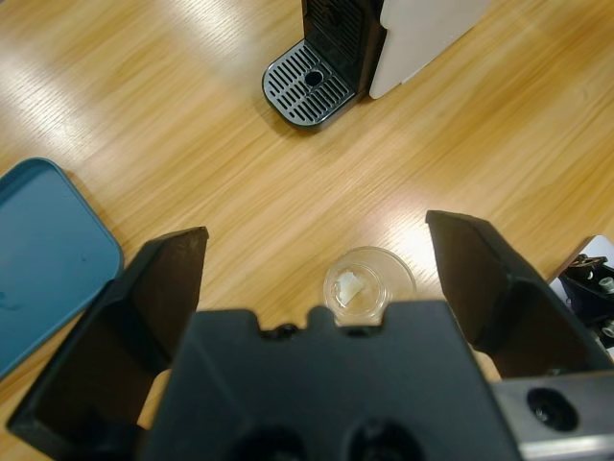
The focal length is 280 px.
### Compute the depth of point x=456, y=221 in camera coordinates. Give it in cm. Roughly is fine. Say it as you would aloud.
Ten centimetres

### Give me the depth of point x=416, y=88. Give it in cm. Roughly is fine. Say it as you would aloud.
Thirty-three centimetres

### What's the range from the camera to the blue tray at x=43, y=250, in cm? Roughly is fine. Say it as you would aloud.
Twenty-nine centimetres

